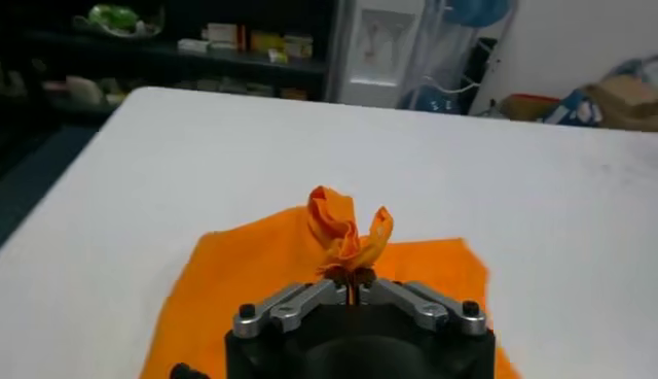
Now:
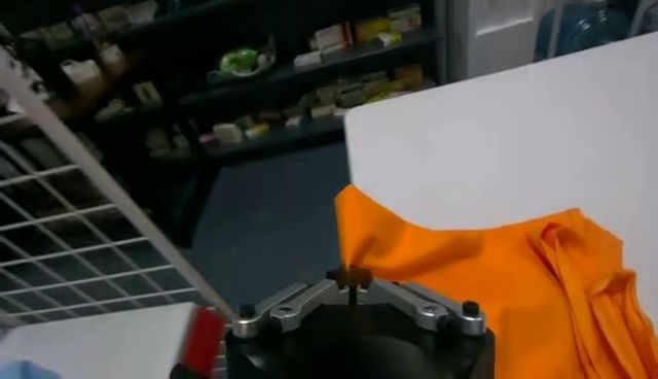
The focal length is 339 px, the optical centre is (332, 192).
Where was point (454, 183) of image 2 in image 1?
[176, 173]
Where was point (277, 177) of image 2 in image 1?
hidden
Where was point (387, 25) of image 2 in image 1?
[281, 44]
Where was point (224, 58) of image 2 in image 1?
[96, 7]
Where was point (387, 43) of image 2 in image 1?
[273, 59]
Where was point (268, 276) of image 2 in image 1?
hidden
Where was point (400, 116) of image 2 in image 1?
[182, 108]
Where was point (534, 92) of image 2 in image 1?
[300, 123]
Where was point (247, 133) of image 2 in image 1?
[108, 97]
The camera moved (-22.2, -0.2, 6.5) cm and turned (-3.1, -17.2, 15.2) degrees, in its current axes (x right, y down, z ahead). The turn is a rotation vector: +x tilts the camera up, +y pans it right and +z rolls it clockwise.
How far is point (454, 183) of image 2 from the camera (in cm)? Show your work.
Match in image 1: (176, 173)
Lens distortion: small
Corrected for the turn = (176, 173) rotated by (3.1, 17.2, -15.2) degrees = (284, 182)
Shift in x = 284 - 454 = -170 px
Pixels from centre = 284 - 332 = -48 px
Depth = (focal length × move right - pixels from centre × move ahead) / shift = (339 × (-22.2) - (-48) × 6.5) / (-170) = (-7525.8 - (-312)) / (-170) = -7213.8 / (-170) = 42.4 cm
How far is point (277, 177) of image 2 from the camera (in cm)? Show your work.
Match in image 1: hidden, so can't triangulate
Estimated depth ≈ 186.6 cm
